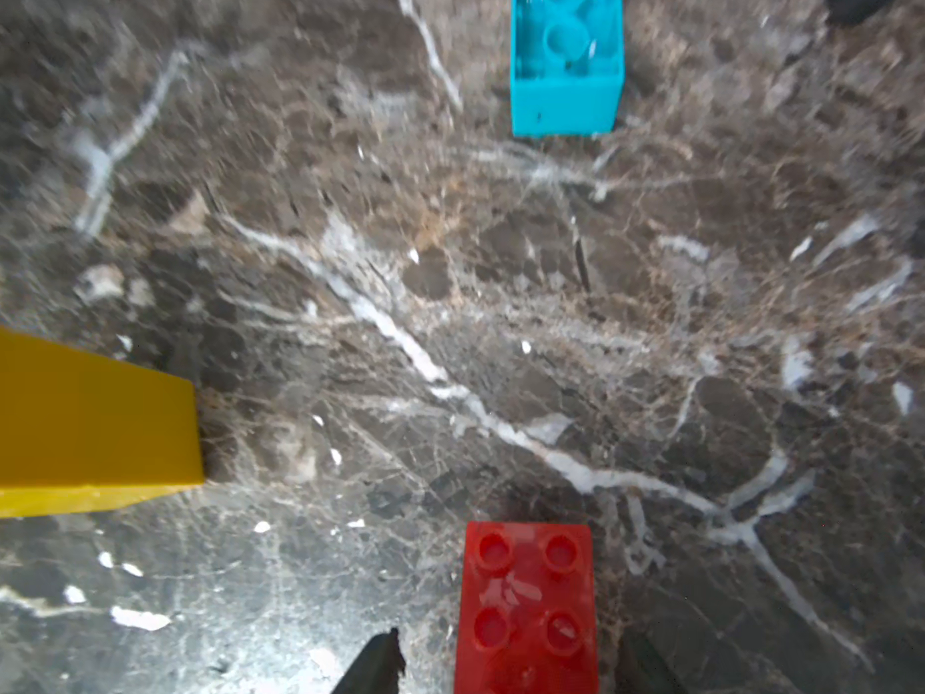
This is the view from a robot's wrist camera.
Straight-line distance, gripper fingertips to the red lego brick near (526, 692)?
Answer: 9 mm.
Looking at the wrist feed, should the fingers be moved up or down to point at the blue brick near (566, 22)?
[A] up
[B] down
Answer: A
How far must you still advance to be level with the blue brick near (566, 22)?
[A] 100 mm
[B] 182 mm
[C] 55 mm
Answer: A
State the lateral offset of the blue brick near (566, 22) with respect to the gripper tips.
Answer: Right by 18 mm.
